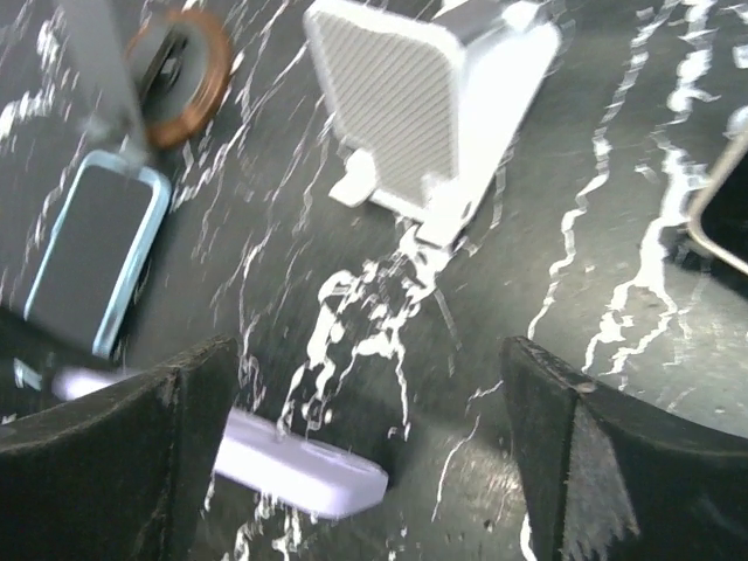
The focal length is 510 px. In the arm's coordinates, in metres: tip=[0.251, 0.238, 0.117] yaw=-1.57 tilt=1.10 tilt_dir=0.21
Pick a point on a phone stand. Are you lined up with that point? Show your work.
Phone stand: pixel (428, 82)
Going straight down, the gripper lands at: (454, 359)
Error right in the picture ~ 0.016 m (as if seen from straight overhead; perspective puts the point's pixel left of the landing spot)
Error up in the picture ~ 0.092 m
Picture right, in the arm's axes = (cos(yaw), sin(yaw)) = (cos(-1.57), sin(-1.57)) = (0.001, -1.000)
Picture up, in the arm's axes = (-sin(yaw), cos(yaw)) = (1.000, 0.001)
Move = error right * picture right + error up * picture up = 0.016 * (0.001, -1.000) + 0.092 * (1.000, 0.001) = (0.092, -0.016) m
New position = tip + move = (0.251, 0.238) + (0.092, -0.016) = (0.343, 0.222) m
Length of the move = sqrt(0.092**2 + (-0.016)**2) = 0.093 m
Lined up (within 0.02 m)? 0.093 >= 0.02, so no
